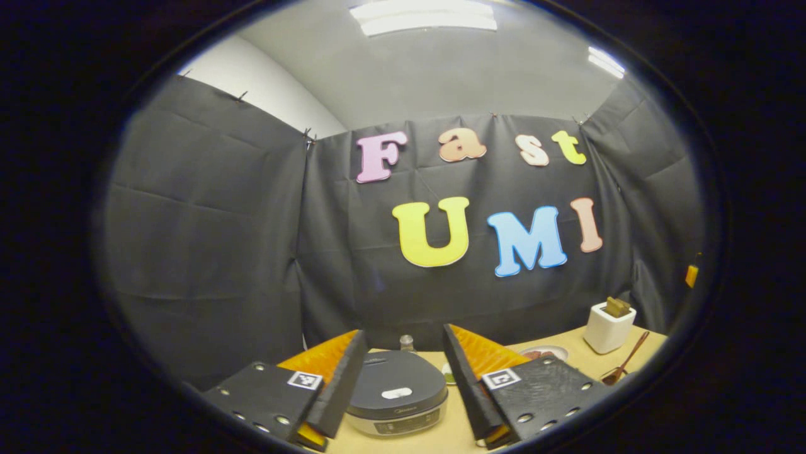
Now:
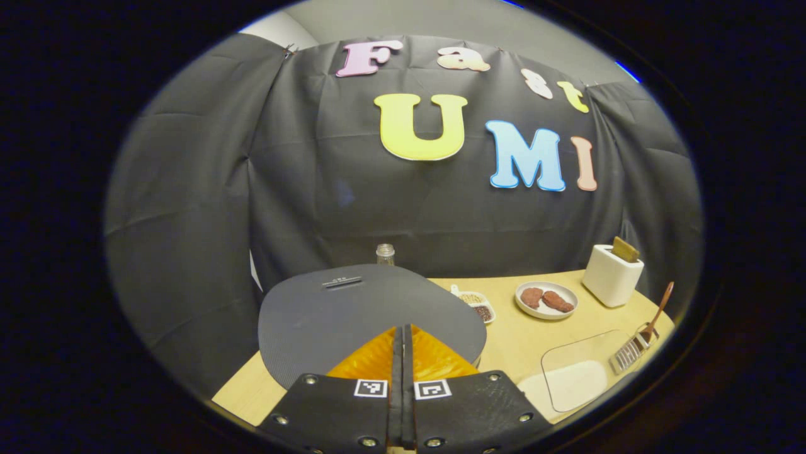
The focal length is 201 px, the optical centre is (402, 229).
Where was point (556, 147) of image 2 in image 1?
[555, 221]
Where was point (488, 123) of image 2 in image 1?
[490, 219]
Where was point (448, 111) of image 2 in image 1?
[453, 216]
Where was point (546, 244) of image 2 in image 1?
[553, 311]
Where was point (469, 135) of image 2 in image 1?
[474, 234]
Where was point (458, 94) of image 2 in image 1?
[461, 193]
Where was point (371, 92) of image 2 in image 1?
[388, 199]
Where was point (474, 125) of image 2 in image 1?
[477, 222]
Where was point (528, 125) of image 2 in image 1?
[526, 208]
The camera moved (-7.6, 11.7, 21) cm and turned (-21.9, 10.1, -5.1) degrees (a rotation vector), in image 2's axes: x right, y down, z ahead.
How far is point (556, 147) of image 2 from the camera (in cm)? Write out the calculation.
In image 1: (555, 221)
Lens distortion: too large to triangulate
Estimated depth ≈ 62.4 cm
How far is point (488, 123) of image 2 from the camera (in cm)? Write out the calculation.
In image 1: (490, 219)
Lens distortion: too large to triangulate
Estimated depth ≈ 63.0 cm
